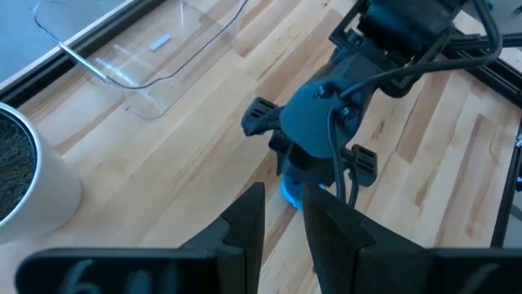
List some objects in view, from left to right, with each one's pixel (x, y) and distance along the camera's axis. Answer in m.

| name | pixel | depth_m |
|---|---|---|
| white plant pot | [52, 197] | 0.260 |
| clear plastic container | [150, 65] | 0.432 |

